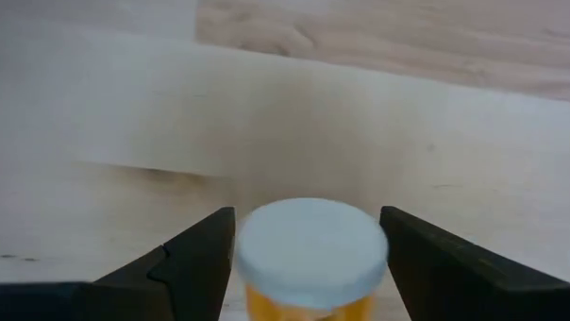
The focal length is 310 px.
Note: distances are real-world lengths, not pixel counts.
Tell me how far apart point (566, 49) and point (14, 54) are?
19.0 centimetres

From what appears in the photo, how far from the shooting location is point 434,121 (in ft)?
0.380

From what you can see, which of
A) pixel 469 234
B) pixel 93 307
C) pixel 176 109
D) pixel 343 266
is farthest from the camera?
pixel 469 234

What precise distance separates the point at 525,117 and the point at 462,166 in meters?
0.029

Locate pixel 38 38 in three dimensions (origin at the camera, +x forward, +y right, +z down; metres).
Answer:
(0.097, -0.079, -0.039)

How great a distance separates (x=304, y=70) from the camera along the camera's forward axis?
0.106 m

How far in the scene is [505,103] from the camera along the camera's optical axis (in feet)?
0.380

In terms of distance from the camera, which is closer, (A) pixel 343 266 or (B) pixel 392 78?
(A) pixel 343 266

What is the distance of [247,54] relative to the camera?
103 millimetres

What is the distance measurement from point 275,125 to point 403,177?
5.6 centimetres

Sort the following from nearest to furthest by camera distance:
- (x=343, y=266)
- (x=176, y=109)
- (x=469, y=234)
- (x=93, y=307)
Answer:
1. (x=93, y=307)
2. (x=343, y=266)
3. (x=176, y=109)
4. (x=469, y=234)

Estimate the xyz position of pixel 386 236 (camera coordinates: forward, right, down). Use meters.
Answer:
(0.099, 0.033, 0.025)

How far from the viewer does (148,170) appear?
0.113 metres

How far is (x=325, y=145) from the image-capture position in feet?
0.380

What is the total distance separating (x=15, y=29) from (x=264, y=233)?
10.1cm

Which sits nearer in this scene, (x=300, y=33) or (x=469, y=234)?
(x=300, y=33)

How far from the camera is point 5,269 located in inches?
4.80

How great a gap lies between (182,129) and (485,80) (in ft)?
0.368

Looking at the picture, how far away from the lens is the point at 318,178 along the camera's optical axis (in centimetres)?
12.0

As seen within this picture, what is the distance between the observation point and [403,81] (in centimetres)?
11.0

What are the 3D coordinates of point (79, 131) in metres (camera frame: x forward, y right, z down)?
(0.107, -0.072, -0.010)

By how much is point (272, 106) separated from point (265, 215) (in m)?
0.039

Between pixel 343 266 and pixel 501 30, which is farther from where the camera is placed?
pixel 501 30
